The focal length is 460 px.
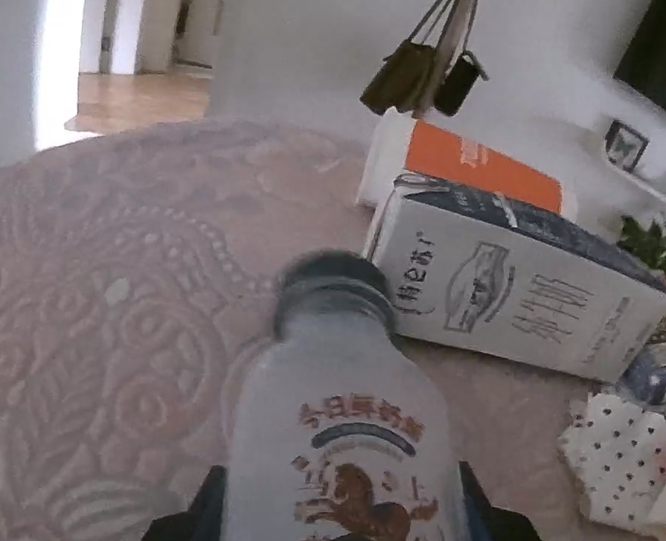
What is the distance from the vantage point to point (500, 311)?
0.167 m

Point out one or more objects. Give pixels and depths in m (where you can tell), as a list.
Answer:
- frosted milk bottle [350, 524]: 0.077 m
- pink embossed tablecloth [8, 353]: 0.133 m
- dotted napkin [618, 457]

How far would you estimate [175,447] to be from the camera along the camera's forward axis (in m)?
0.123

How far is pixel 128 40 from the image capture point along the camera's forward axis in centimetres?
244.0

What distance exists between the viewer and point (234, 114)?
5.193ft

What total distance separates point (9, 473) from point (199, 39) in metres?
3.257

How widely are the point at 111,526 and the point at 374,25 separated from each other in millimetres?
1560

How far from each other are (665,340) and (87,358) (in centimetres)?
25.2

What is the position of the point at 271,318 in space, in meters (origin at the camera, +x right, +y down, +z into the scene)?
(-0.024, 0.018, 0.173)

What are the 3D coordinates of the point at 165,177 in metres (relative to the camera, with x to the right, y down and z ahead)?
(-0.091, -0.054, 0.237)

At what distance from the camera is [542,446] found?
0.511 ft

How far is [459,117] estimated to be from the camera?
153.3 cm

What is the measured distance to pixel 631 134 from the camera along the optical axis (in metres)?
1.477

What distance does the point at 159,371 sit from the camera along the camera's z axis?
0.467ft

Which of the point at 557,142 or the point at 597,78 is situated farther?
the point at 557,142

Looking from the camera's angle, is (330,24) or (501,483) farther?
(330,24)

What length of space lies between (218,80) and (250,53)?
154 mm
